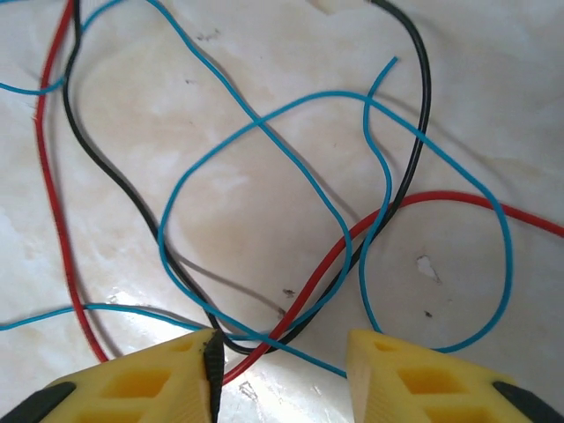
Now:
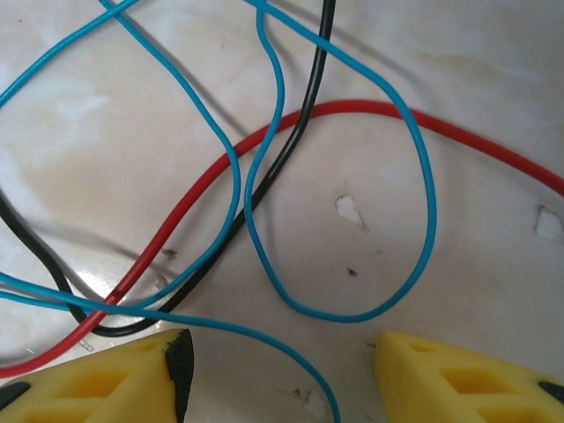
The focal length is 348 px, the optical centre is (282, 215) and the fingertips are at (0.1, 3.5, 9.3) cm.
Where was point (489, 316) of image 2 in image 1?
[540, 357]
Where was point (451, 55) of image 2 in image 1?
[509, 158]
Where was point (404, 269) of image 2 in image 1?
[470, 314]
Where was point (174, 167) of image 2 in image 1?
[295, 231]
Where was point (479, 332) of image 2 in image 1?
[532, 369]
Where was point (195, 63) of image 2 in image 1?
[313, 157]
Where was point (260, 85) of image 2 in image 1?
[362, 174]
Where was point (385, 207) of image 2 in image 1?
[455, 266]
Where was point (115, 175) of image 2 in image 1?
[250, 233]
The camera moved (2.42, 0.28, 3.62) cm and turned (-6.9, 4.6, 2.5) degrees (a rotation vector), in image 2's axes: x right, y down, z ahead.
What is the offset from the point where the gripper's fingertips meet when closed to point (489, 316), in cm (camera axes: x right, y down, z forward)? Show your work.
In image 1: (540, 357)
Lens distortion: small
Without the rotation = (540, 357) rotated by (6.9, -4.6, -2.5) degrees = (495, 295)
Disparity in y = 295 - 316 = -21 px
Pixels from centre = 295 - 215 = 80 px
Depth = (focal length * move down - pixels from centre * move ahead) / disparity = (348 * 0.28 - 80 * 3.62) / (-21) = (97.44 - 289.6) / (-21) = -192.16 / (-21) = 9.2 cm
Right of the camera = (x - centre x) * depth / focal length = (489 - 282) * 9.2 / 348 = 5.5 cm
Down from the camera = (y - centre y) * depth / focal length = (316 - 215) * 9.2 / 348 = 2.7 cm
From the fingertips = (right, down, depth) - fingertips = (5.5, 2.7, 9.2) - (0.1, 3.5, 9.3) = (5.4, -0.8, -0.1) cm
Is that point where the fingertips would close? no
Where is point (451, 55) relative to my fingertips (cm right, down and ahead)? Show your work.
In image 1: (509, 158)
Lens distortion: small
Without the rotation = (509, 158) rotated by (6.9, -4.6, -2.5) degrees = (473, 109)
Disparity in y = 109 - 55 = 54 px
Pixels from centre = 109 - 215 = -106 px
Depth = (focal length * move down - pixels from centre * move ahead) / disparity = (348 * 0.28 - (-106) * 3.62) / 54 = (97.44 - (-383.72)) / 54 = 481.16 / 54 = 8.9 cm
Right of the camera = (x - centre x) * depth / focal length = (451 - 282) * 8.9 / 348 = 4.3 cm
Down from the camera = (y - centre y) * depth / focal length = (55 - 215) * 8.9 / 348 = -4.1 cm
From the fingertips = (right, down, depth) - fingertips = (4.3, -4.1, 8.9) - (0.1, 3.5, 9.3) = (4.2, -7.6, -0.4) cm
Is that point where the fingertips would close? no
